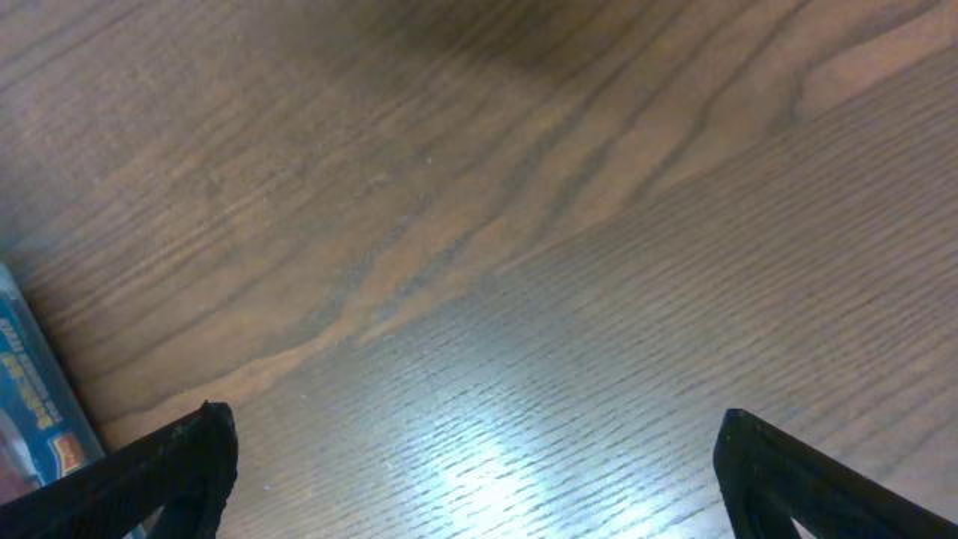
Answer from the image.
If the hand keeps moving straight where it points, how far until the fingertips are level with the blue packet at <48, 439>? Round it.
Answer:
11 centimeters
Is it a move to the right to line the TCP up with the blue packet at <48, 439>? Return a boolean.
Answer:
False
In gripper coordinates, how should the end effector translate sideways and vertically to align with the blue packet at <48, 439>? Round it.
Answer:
Left 21 centimeters and down 10 centimeters
